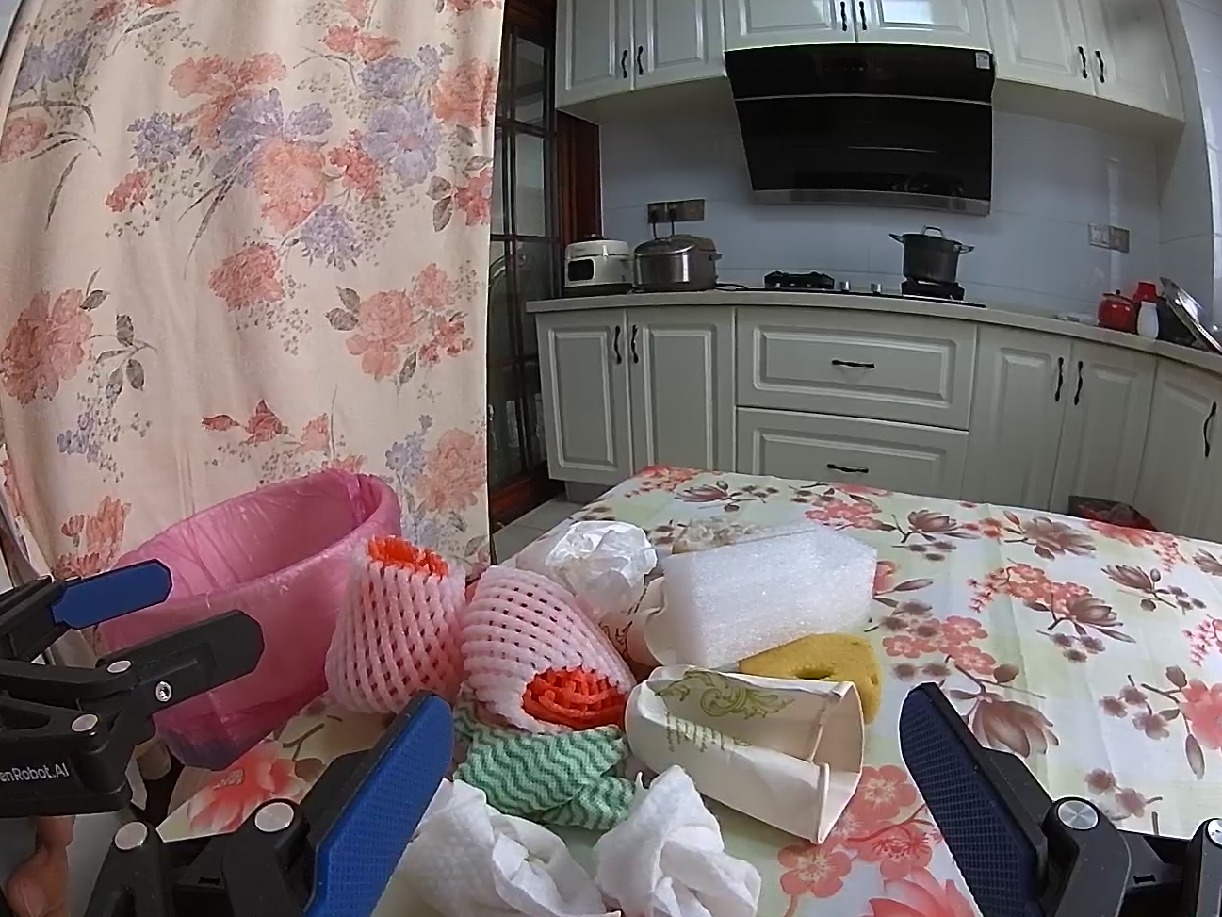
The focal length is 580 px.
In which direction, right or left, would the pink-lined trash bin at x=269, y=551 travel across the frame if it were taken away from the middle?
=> Left
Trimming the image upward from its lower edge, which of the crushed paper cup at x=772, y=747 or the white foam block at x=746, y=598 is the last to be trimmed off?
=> The white foam block
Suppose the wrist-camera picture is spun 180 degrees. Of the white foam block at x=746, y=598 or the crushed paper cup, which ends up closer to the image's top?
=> The crushed paper cup
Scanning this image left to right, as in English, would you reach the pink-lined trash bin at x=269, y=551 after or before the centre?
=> Before
